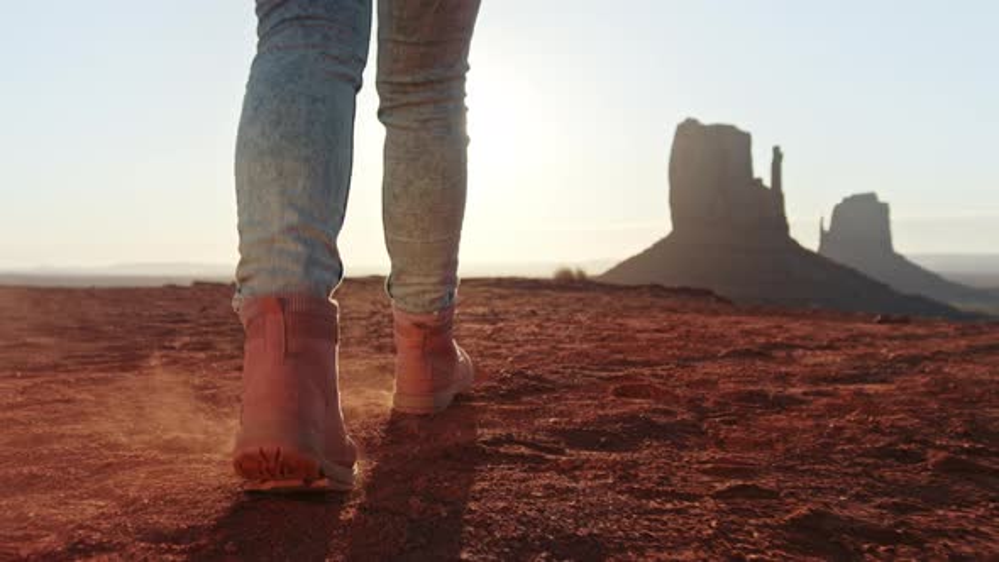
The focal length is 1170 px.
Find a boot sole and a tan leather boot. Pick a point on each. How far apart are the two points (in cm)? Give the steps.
Boot sole: at (290, 471), depth ~ 96.2 cm
Tan leather boot: at (292, 398), depth ~ 97.2 cm
Offset across the image ~ 5.9 cm
Depth offset = 97.2 - 96.2 = 1.0 cm
Straight-line distance = sqrt(offset across the image**2 + depth offset**2) = sqrt(5.9**2 + 1.0**2) = 6.0 cm
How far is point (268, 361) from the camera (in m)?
0.986
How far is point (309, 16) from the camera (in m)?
1.032
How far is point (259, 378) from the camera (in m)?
0.985
